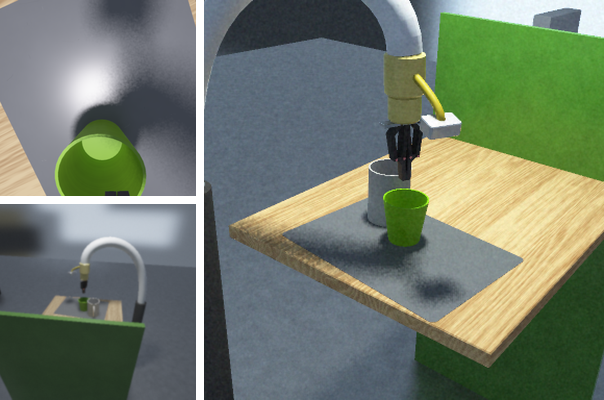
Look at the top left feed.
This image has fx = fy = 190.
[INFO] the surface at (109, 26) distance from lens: 24.1 cm
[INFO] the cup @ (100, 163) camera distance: 26.4 cm
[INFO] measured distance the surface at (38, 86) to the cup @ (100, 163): 13.3 cm
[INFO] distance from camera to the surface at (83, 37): 24.5 cm
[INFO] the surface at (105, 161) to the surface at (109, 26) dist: 17.9 cm
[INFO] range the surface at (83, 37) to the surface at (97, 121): 10.8 cm
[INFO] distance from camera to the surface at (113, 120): 26.4 cm
